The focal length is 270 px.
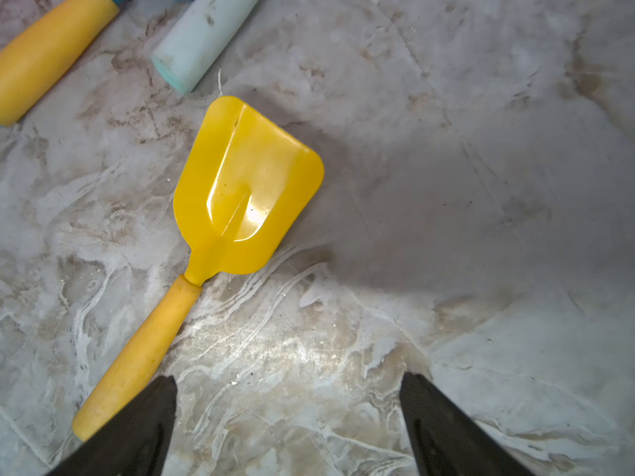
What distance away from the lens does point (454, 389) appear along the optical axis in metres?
0.181

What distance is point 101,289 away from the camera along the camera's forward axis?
167mm

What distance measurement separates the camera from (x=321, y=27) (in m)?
0.162

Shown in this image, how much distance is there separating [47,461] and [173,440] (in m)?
0.097

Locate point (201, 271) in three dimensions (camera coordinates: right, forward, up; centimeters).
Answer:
(-7.2, 15.9, -1.9)

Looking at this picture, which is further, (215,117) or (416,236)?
(416,236)

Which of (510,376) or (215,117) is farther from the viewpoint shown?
(510,376)

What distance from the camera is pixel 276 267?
17.1 cm

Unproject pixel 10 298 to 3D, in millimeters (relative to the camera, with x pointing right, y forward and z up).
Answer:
(-214, 164, -39)

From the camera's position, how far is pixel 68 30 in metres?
0.140

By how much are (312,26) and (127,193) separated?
0.502 feet

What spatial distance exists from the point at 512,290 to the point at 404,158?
3.96 inches

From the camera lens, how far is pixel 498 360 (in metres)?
0.181

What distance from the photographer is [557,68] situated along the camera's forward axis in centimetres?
17.0

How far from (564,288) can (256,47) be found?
23.4 centimetres

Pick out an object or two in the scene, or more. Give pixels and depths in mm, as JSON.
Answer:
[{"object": "yellow shovel", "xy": [249, 181], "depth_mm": 154}]

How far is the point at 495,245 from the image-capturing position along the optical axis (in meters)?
0.176
